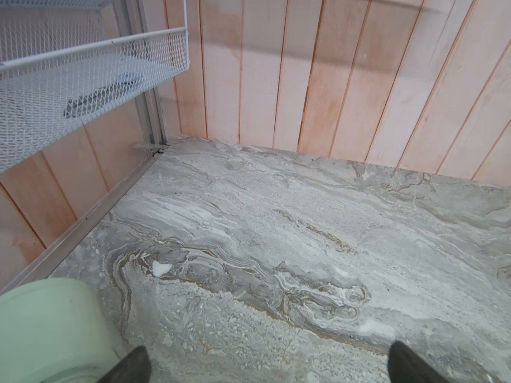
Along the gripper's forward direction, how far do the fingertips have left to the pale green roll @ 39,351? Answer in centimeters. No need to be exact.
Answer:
Roughly 2 cm ahead of the tips.
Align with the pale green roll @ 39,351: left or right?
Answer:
Confirmed: left.
